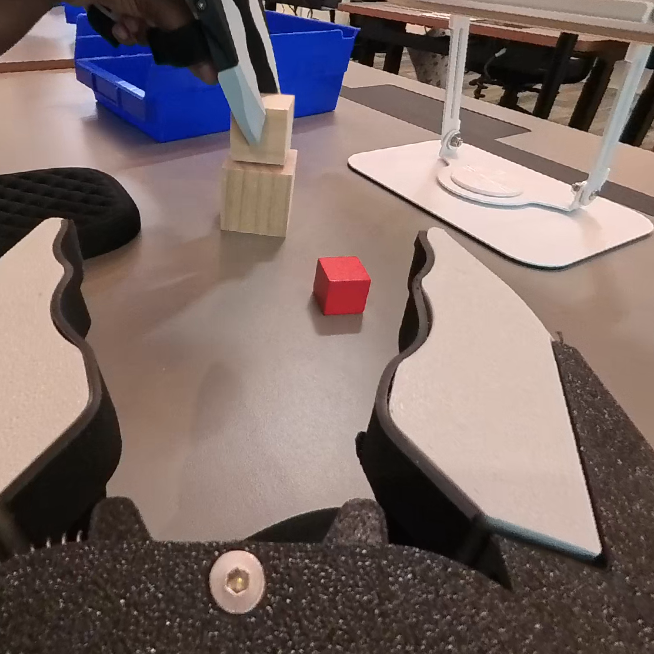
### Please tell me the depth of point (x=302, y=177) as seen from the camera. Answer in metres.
0.436 meters

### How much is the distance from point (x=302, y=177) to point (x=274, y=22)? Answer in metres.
0.359 meters

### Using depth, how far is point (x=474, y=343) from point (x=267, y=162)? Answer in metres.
0.260 meters

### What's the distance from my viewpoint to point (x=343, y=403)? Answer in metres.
0.240 meters

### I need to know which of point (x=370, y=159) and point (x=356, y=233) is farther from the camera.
point (x=370, y=159)

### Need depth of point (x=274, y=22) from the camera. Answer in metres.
0.626 meters

